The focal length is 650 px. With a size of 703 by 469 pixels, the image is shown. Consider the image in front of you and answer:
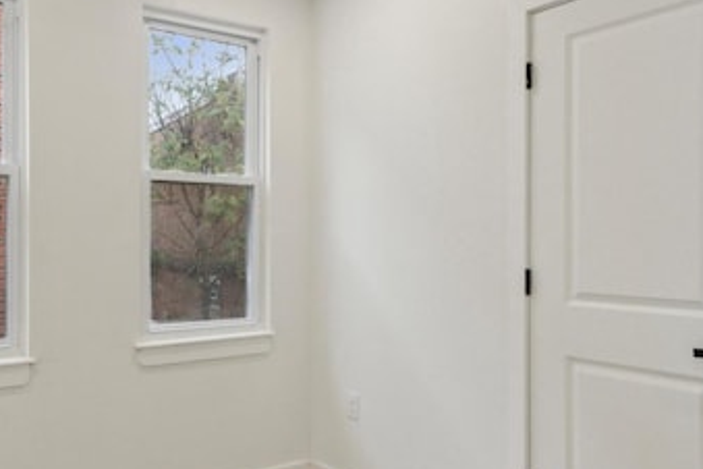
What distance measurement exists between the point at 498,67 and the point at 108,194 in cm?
176

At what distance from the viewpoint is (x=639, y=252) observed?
229cm

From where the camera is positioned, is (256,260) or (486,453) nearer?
(486,453)

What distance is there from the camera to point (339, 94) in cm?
346

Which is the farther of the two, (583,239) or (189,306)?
(189,306)

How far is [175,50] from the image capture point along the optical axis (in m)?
3.21

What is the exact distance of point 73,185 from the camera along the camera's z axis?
2.74 meters

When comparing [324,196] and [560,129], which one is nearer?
[560,129]

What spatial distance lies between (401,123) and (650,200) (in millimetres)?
1191

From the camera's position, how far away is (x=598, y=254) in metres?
2.40

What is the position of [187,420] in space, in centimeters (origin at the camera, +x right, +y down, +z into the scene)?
(-81, 92, 311)

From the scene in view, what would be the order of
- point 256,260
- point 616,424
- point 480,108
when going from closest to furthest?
point 616,424 < point 480,108 < point 256,260

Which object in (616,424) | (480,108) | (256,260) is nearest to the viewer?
(616,424)

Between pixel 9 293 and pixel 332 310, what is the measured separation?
5.36 ft

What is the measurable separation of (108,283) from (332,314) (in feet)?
4.00

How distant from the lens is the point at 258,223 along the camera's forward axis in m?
3.48

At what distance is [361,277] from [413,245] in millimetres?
396

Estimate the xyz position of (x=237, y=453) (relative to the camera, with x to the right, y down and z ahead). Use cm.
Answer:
(-60, 114, 330)

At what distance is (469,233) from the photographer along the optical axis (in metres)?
2.82

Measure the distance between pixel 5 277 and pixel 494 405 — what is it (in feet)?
6.93

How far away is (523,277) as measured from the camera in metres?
2.60

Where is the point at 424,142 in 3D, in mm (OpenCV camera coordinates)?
(310, -414, 3009)

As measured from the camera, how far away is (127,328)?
2.91 m
